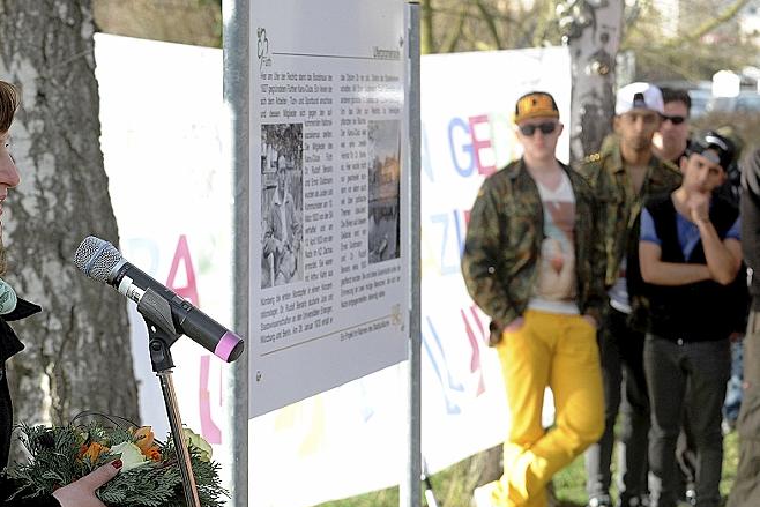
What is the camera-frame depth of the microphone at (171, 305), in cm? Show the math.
Edges: (79, 246), (237, 360)
Physical span across the line of sight ≈ 33.4 cm
Apparent span = √((237 - 79)² + (360 - 246)²) = 195 px
Focal length ≈ 1410 px
Distance = focal length · physical span / apparent span = 1410 · 33.4 / 195 = 241.5 cm
